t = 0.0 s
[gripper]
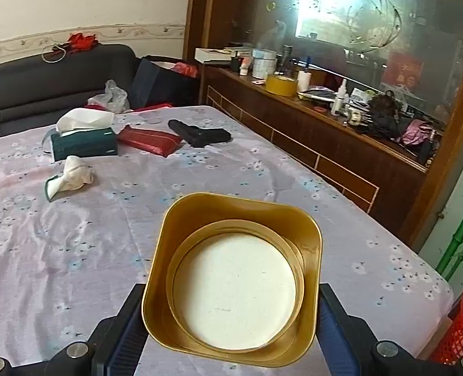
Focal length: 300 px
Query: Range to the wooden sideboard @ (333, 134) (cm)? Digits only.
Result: 81.1
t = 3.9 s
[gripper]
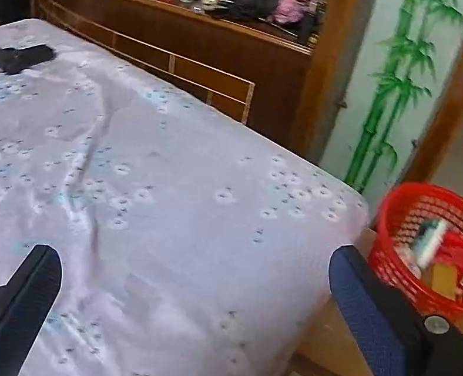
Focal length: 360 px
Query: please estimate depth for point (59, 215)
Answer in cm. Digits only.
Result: 35.6
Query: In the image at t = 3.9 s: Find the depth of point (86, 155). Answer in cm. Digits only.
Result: 43.0
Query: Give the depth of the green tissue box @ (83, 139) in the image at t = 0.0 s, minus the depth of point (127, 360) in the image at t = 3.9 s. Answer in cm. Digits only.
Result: 31.5
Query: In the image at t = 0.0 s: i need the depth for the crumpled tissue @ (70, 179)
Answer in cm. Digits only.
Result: 48.1
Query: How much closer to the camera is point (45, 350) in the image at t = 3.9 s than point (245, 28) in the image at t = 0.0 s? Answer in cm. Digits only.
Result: 108.9
